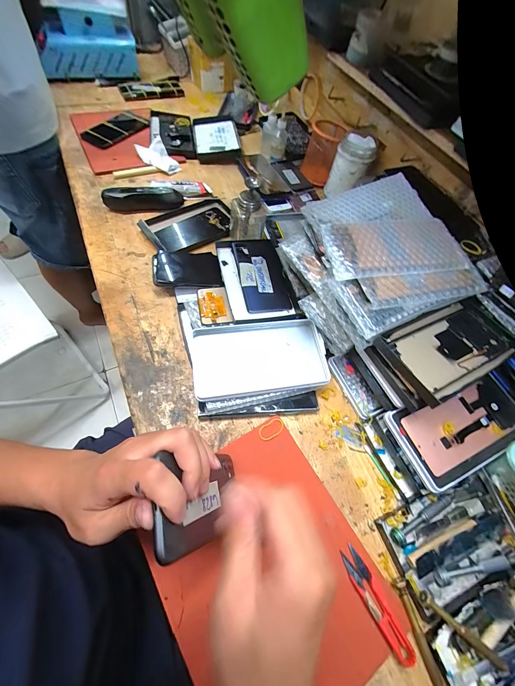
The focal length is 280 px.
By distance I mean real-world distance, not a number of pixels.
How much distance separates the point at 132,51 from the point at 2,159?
44.0 centimetres

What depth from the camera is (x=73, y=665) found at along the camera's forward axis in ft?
0.808

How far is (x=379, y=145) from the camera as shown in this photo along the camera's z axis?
50.5cm

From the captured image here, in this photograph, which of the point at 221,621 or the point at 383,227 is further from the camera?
the point at 383,227

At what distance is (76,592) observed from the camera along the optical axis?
288mm

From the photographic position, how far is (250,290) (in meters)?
0.439

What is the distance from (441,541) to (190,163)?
31.44 inches

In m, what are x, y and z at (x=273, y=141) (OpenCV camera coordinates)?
(0.035, -0.446, 0.612)

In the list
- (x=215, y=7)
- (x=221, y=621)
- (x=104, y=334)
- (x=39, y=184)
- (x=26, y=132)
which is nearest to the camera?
(x=221, y=621)

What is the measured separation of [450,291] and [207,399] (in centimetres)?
32.6

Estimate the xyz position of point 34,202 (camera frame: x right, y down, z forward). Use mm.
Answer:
(-511, -321, 632)

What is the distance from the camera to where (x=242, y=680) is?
0.144 m

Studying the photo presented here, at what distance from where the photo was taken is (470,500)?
34.7 centimetres

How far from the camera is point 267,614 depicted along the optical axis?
0.152 meters

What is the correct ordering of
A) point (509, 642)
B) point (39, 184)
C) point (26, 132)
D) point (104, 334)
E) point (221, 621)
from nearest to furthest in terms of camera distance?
1. point (221, 621)
2. point (509, 642)
3. point (26, 132)
4. point (39, 184)
5. point (104, 334)

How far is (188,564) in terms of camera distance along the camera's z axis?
288 millimetres

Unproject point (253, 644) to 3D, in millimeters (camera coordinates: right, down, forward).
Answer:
(-2, 161, 147)

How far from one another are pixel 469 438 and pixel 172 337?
421mm

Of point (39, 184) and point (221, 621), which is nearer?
point (221, 621)

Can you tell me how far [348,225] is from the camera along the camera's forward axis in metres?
0.347

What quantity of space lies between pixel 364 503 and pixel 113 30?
1.146 m

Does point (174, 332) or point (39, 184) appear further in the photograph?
point (39, 184)

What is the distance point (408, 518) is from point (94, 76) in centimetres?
116.4
